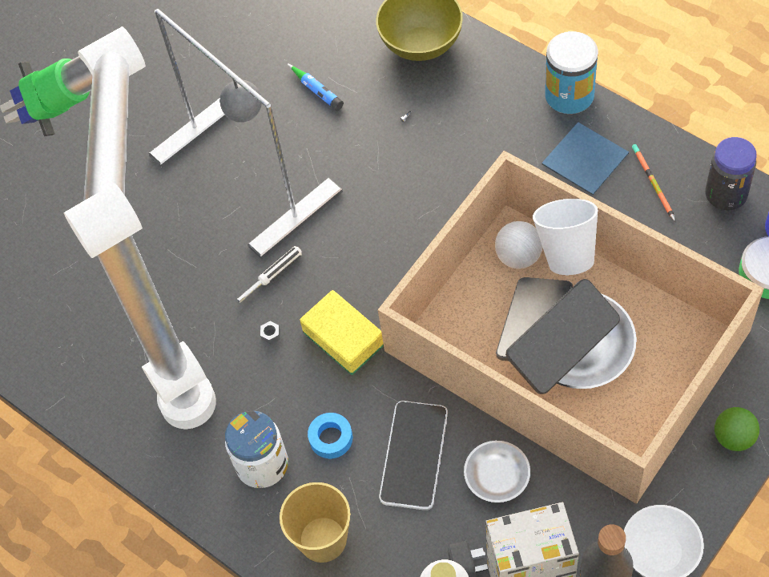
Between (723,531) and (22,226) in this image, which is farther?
(22,226)

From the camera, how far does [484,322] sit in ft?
6.489

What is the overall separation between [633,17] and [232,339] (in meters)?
1.640

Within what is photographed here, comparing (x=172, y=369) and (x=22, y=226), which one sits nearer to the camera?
(x=172, y=369)

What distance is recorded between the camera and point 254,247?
205.6 cm

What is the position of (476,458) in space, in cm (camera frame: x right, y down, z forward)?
(12.0, 22.3, 187.0)

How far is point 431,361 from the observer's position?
1.893 m

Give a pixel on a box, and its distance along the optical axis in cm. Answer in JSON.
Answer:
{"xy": [532, 544], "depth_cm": 165.1}

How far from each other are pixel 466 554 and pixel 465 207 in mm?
468

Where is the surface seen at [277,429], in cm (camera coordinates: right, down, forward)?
(-13.7, 18.2, 183.3)

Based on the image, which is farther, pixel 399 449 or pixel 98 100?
pixel 399 449

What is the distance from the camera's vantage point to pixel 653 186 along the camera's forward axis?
2065mm

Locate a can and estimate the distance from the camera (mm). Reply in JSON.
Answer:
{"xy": [570, 72], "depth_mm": 2051}

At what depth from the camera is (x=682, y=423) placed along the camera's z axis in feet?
5.972

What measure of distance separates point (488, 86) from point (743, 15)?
50.67 inches

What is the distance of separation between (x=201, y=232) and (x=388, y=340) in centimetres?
35.0

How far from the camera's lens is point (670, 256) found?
74.72 inches

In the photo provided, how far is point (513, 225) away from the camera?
77.87 inches

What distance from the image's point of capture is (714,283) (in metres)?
1.884
